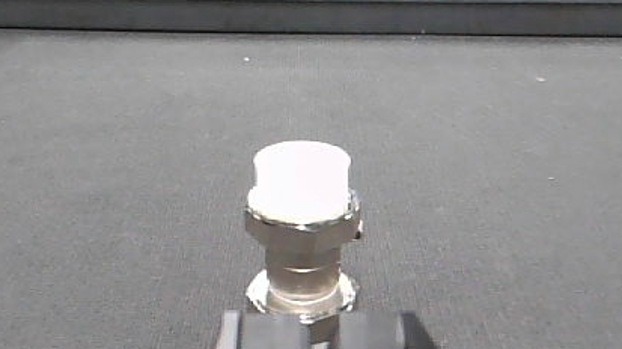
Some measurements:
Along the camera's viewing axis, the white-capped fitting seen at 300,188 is 28.9 centimetres out.
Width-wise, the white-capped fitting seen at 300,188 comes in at 3.7 centimetres.
